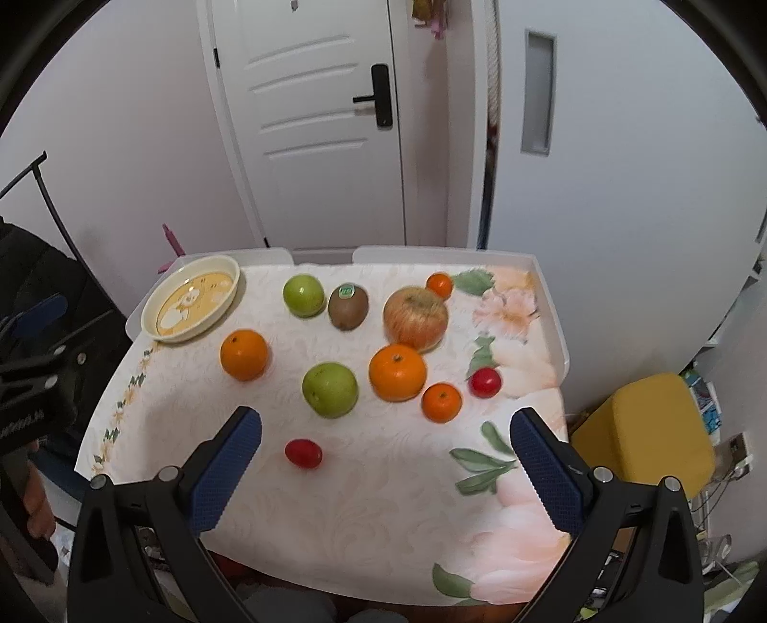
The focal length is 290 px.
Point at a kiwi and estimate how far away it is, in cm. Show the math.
Pixel: (347, 305)
Endpoints: (348, 283), (348, 330)
Span in the image = 330 - 283 = 47 px
Real span ~ 5.9 cm
Distance = focal length * real span / span in the image = 290 * 5.9 / 47 = 36.4 cm
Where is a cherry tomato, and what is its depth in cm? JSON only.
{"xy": [302, 453], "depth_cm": 23.6}
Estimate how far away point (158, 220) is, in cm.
78.6
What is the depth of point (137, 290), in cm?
73.9
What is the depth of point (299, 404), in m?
0.295
